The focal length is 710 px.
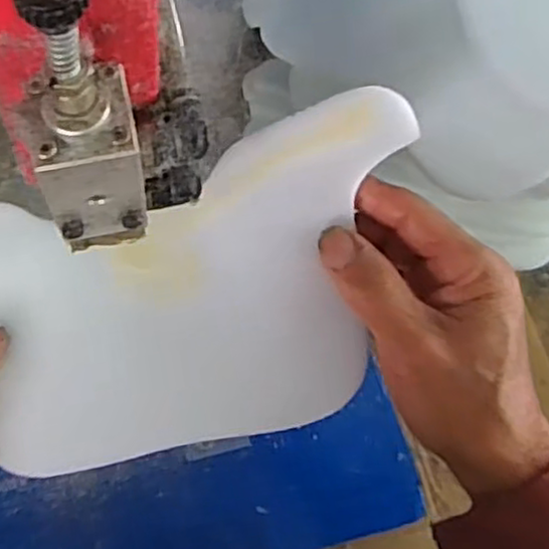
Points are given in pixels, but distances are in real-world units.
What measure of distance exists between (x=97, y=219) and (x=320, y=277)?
0.113 m

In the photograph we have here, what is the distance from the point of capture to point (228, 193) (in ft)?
1.080

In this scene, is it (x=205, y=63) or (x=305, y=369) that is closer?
(x=305, y=369)

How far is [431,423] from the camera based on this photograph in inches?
12.46

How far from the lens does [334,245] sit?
322mm

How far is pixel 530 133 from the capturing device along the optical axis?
0.332m

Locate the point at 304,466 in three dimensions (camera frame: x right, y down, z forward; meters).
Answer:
(0.018, 0.136, 0.508)

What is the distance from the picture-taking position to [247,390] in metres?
0.338

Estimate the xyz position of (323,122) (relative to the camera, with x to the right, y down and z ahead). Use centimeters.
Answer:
(1.9, -6.6, 31.6)

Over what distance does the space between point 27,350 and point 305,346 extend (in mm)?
131

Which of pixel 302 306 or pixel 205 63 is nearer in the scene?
pixel 302 306

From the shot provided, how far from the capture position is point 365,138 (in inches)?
12.41

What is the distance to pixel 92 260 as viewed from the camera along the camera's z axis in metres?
0.329

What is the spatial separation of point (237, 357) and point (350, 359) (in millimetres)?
52

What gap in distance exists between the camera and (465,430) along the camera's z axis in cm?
31.2

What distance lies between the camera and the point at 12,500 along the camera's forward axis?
1.522 feet

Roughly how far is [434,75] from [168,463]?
1.017 ft

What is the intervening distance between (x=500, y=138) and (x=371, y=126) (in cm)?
6.2

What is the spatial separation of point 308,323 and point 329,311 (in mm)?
11

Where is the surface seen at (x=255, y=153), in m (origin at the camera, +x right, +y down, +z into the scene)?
(-0.010, -0.055, 0.324)
